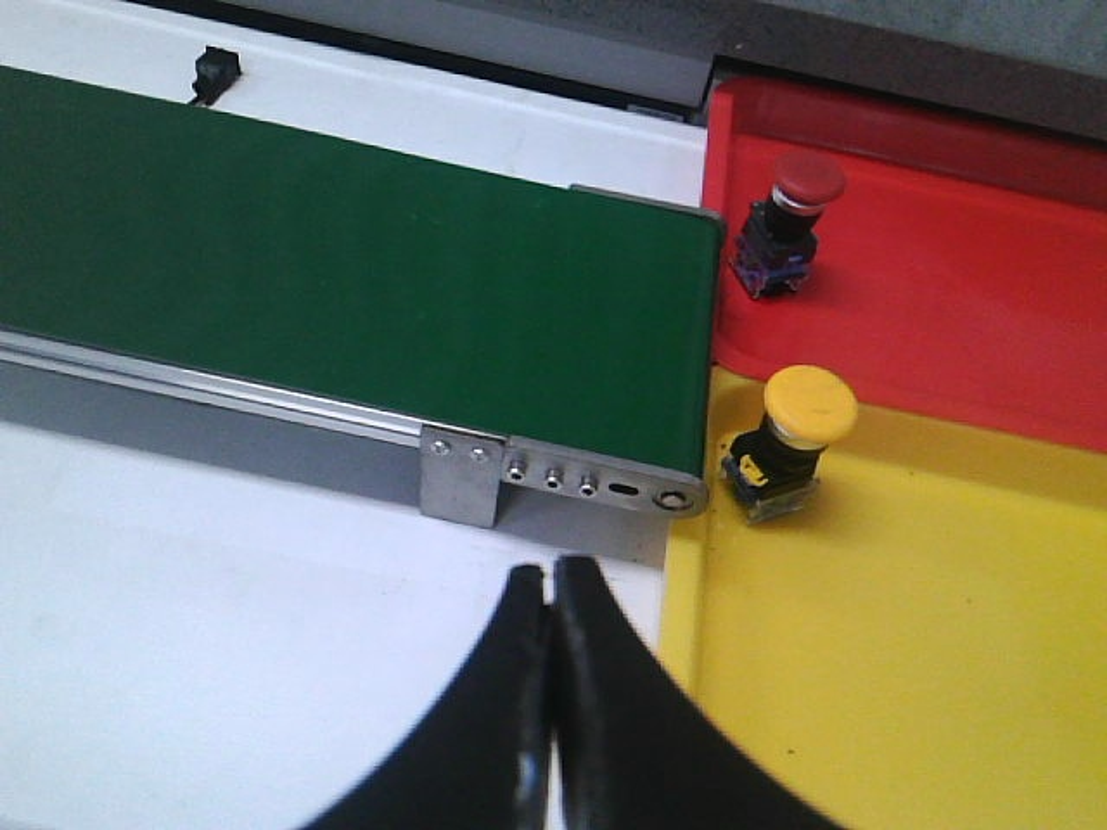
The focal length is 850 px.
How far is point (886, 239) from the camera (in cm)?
52.4
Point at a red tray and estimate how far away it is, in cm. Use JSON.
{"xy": [952, 298], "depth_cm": 49.8}
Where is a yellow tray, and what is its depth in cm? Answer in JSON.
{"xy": [893, 640], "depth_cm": 36.7}
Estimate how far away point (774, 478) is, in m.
0.367
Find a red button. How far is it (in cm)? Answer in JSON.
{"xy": [808, 177], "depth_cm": 42.9}
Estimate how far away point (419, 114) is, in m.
0.546
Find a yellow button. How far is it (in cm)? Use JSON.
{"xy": [808, 402], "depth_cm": 34.4}
